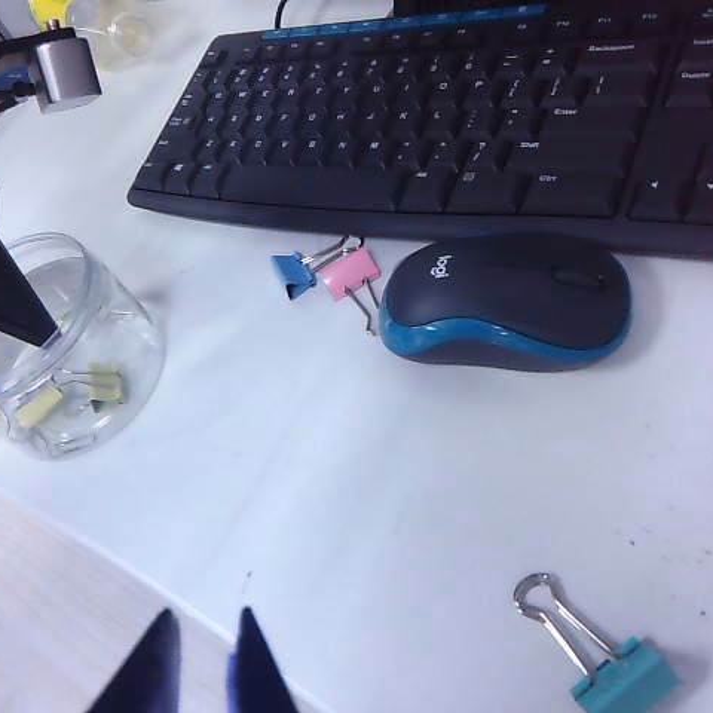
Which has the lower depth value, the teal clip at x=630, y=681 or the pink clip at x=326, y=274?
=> the teal clip
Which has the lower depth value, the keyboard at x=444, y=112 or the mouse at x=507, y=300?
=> the mouse
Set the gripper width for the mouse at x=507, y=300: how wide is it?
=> about 0.054 m
